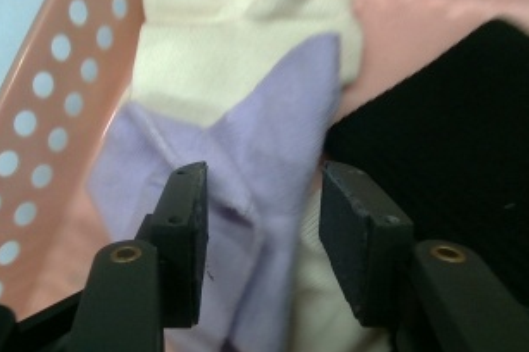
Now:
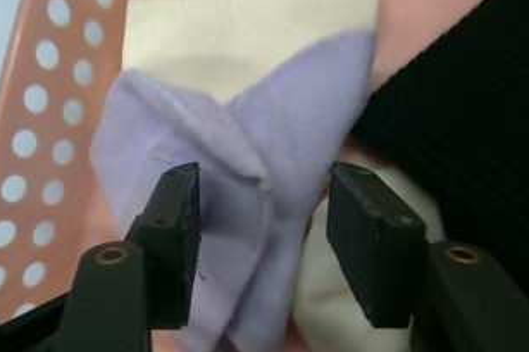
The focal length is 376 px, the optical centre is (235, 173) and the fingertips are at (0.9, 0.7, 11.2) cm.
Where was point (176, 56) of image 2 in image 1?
[182, 77]
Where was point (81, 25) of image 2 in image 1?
[95, 28]
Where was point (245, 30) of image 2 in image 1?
[246, 59]
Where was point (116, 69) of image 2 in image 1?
[123, 80]
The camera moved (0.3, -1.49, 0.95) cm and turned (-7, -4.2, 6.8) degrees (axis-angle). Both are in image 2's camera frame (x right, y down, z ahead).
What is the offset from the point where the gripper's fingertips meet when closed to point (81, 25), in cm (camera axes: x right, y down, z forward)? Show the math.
Same point in image 1: (95, 28)
Lens distortion: small
Without the rotation = (95, 28) rotated by (7, 4.2, -6.8) degrees = (100, -6)
Parallax in y = -6 - 25 = -31 px
Pixels from centre = -6 - 173 = -179 px
Depth = (focal length · move down - pixels from centre · move ahead) / parallax = (376 · (-1.49) - (-179) · 0.95) / (-31) = (-560.24 - (-170.05)) / (-31) = -390.19 / (-31) = 12.6 cm
Right of the camera = (x - centre x) · depth / focal length = (81 - 235) · 12.6 / 376 = -5.2 cm
Down from the camera = (y - centre y) · depth / focal length = (25 - 173) · 12.6 / 376 = -5.0 cm
From the fingertips = (right, down, depth) - fingertips = (-5.2, -5.0, 12.6) - (0.9, 0.7, 11.2) = (-6.1, -5.7, 1.4) cm
If I closed now, would that point be between the fingertips? no
